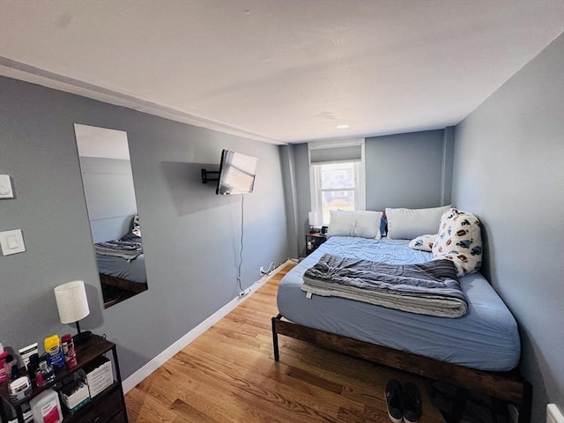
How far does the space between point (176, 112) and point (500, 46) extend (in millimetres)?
2048

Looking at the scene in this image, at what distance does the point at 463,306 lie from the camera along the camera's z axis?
1375mm

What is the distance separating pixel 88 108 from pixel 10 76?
0.35 metres

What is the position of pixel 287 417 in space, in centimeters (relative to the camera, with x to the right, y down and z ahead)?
(4, 130, 151)

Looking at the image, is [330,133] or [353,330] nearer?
[353,330]

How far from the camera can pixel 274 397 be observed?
5.41ft

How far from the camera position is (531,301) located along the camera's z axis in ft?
4.16

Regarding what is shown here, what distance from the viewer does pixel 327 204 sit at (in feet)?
13.3

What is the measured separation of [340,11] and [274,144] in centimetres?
293

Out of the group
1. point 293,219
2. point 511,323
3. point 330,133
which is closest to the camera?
point 511,323

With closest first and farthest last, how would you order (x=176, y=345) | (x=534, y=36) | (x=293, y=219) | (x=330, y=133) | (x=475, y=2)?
(x=475, y=2) < (x=534, y=36) < (x=176, y=345) < (x=330, y=133) < (x=293, y=219)

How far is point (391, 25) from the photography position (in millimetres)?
938

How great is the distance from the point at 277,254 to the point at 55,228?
9.25 feet

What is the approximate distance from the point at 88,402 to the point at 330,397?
144cm

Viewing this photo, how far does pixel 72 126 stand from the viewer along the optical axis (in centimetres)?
145

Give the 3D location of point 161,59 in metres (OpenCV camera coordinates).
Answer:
(-0.56, -0.71, 1.11)

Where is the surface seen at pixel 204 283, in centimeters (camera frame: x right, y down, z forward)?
(-79, 73, 242)

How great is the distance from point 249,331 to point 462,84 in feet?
8.82

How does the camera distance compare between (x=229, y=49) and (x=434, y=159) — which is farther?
(x=434, y=159)

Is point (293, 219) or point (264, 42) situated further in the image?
point (293, 219)

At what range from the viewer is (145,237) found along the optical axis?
1.89 meters

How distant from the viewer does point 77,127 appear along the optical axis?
1473 millimetres

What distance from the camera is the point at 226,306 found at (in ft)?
8.94
